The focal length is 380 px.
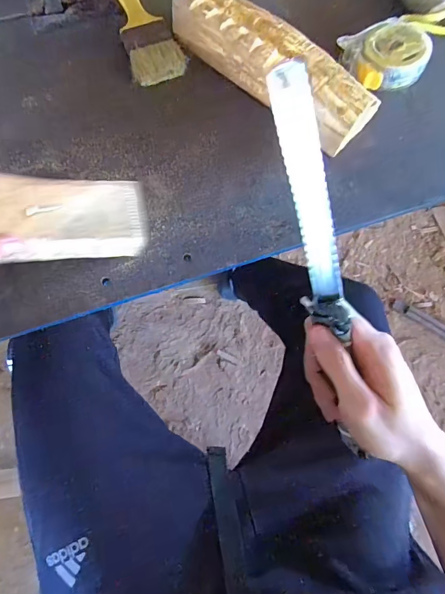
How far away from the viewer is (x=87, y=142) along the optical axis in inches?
13.12

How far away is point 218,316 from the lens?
107.9 centimetres

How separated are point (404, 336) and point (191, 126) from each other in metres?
0.968

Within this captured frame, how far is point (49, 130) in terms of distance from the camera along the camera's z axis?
333mm

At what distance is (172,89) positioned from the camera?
1.174ft

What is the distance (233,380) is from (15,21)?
875 millimetres

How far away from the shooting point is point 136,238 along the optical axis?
0.285 m

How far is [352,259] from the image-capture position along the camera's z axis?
45.89 inches

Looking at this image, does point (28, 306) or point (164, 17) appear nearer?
point (28, 306)

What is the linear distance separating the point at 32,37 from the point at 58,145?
13.0cm

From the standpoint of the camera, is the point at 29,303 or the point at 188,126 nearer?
the point at 29,303

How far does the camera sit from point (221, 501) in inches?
17.43

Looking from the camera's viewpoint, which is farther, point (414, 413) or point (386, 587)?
point (386, 587)

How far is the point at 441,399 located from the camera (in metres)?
1.092

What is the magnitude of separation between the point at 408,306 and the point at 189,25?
99.6 cm

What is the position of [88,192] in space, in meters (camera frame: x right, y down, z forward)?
(-0.103, -0.080, 0.280)

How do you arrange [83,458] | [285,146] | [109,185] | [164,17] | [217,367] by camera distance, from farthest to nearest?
[217,367], [83,458], [164,17], [109,185], [285,146]

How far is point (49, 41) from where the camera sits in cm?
35.7

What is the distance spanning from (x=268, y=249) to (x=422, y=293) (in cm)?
97.5

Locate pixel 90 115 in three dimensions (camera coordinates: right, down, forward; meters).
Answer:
(-0.125, -0.170, 0.340)

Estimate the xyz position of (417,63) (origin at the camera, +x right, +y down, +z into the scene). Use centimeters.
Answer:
(17.6, -21.3, 35.7)

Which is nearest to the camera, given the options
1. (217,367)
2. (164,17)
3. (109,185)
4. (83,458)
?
(109,185)

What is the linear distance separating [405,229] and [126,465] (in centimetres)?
108.6
